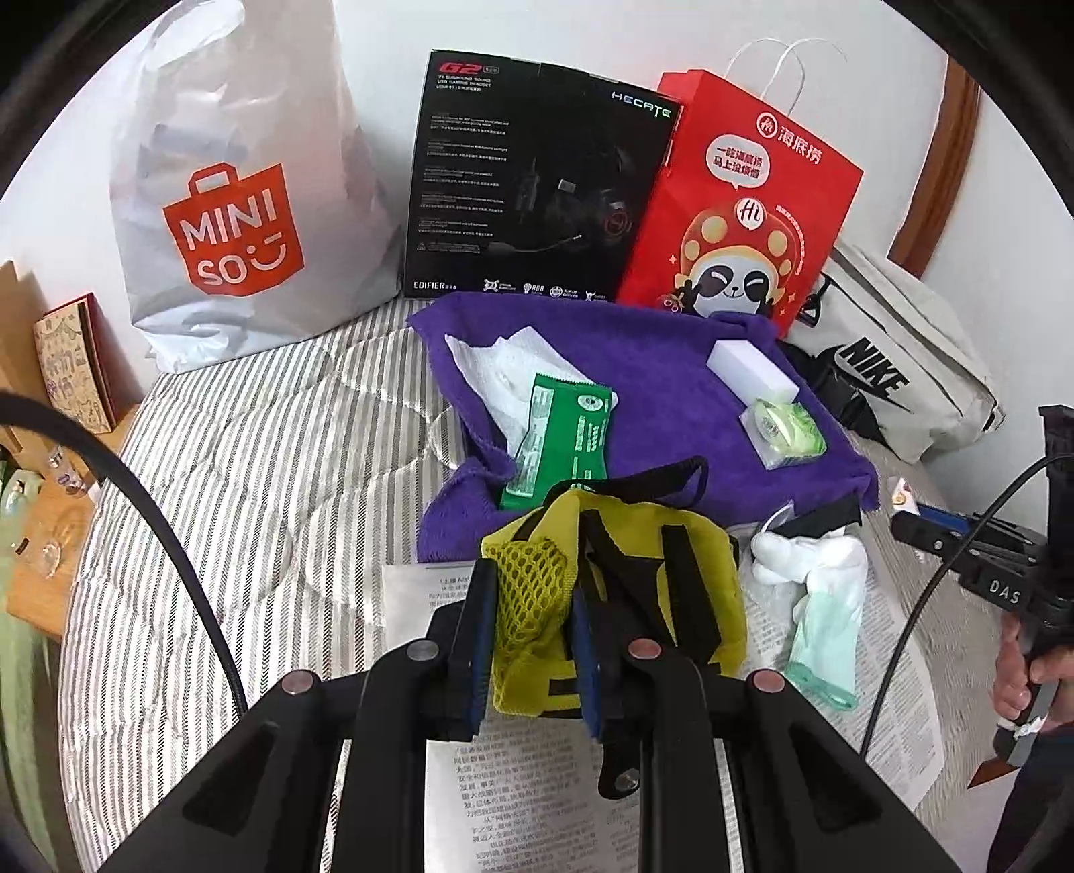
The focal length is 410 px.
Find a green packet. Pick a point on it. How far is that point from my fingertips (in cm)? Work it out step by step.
Where the fingertips would meet: at (530, 573), depth ≈ 13.1 cm
Green packet: at (561, 446), depth ≈ 24.0 cm
Ahead = object depth - fingertip depth = 24.0 - 13.1 = 10.9 cm
Right of the fingertips ≈ 1.8 cm
Down from the fingertips ≈ -4.6 cm
Straight-line distance = √(ahead² + right² + down²) = √(10.9² + 1.8² + (-4.6)²) = 12.0 cm
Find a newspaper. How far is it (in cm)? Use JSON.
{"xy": [512, 798], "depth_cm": 12.9}
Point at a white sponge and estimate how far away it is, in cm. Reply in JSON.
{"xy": [740, 364], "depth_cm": 32.9}
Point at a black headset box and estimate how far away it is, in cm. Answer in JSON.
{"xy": [538, 165], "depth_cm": 26.9}
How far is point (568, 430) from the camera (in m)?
0.251
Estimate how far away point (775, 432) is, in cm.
27.5
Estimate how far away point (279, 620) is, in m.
0.161
